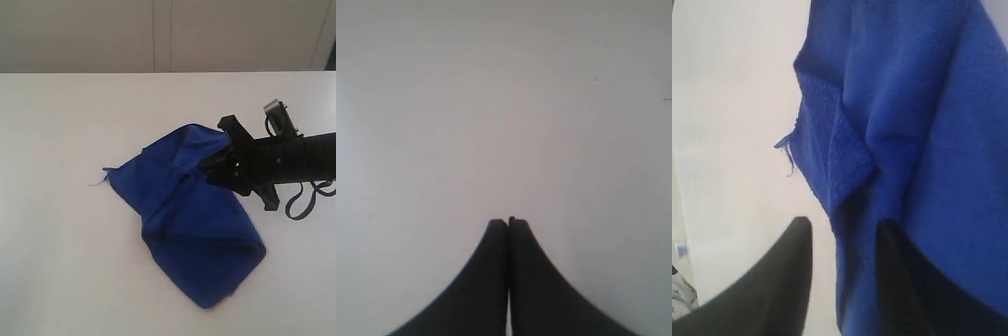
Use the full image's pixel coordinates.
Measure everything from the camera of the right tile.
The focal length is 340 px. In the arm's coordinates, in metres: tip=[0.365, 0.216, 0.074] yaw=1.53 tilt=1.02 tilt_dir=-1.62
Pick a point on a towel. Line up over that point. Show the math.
Towel: pixel (934, 140)
Spot straight below the gripper: (946, 208)
Error right in the image ≈ -0.012 m
Error up in the image ≈ 0.028 m
Image right, in the arm's axes = (cos(yaw), sin(yaw)) = (cos(1.53), sin(1.53)) = (0.041, 0.999)
Image up, in the arm's axes = (-sin(yaw), cos(yaw)) = (-0.999, 0.041)
Move = error right * image right + error up * image up = -0.012 * (0.041, 0.999) + 0.028 * (-0.999, 0.041) = (-0.028, -0.011) m
Goal = tip + move = (0.365, 0.216) + (-0.028, -0.011) = (0.337, 0.205) m
Length of the move = sqrt((-0.028)^2 + (-0.011)^2) = 0.030 m
Lined up to begin with (within 0.02 m)? 0.030 >= 0.02, so no
